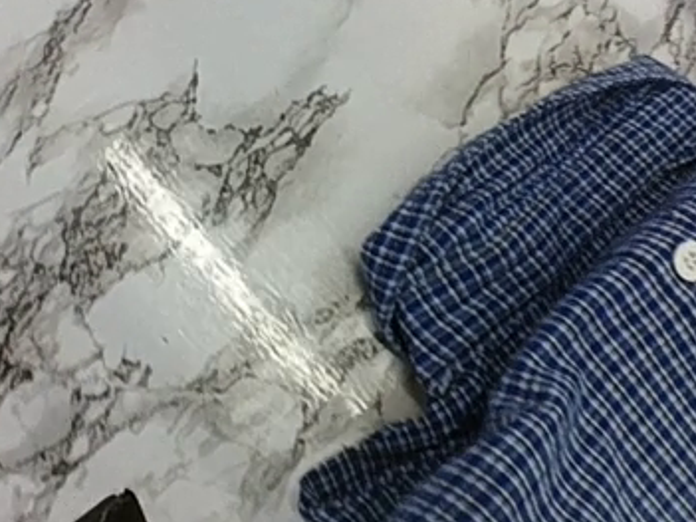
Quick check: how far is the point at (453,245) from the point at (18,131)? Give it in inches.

6.3 inches

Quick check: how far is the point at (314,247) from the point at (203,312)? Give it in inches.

1.8 inches

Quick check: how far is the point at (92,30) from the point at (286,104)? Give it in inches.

3.2 inches

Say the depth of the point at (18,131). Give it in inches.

8.6 inches

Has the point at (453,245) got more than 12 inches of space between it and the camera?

no

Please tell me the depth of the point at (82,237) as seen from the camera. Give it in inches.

8.6 inches

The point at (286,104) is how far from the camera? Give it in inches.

9.5 inches

